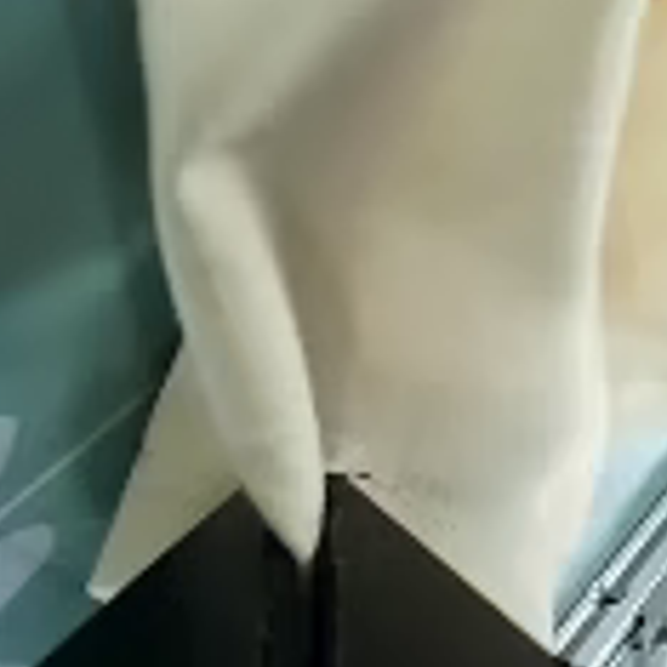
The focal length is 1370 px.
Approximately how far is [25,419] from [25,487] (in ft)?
0.036

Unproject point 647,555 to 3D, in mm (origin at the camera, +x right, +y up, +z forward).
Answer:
(91, -65, 400)

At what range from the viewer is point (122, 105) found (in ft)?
0.519

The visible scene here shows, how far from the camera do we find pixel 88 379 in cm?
17.6

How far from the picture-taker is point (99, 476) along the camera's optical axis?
0.609 feet

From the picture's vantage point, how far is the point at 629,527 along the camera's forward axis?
0.398 m

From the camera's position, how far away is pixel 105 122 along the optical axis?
0.158 metres

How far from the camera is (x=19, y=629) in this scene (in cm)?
18.6

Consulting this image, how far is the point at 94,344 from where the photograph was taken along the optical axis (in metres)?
0.174

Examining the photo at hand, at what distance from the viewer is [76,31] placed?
0.488 feet

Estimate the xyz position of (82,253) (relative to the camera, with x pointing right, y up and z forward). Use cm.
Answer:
(-3.0, 1.0, 16.5)

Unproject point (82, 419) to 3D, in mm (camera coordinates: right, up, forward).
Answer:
(-33, -11, 178)

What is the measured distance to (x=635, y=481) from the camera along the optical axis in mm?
380
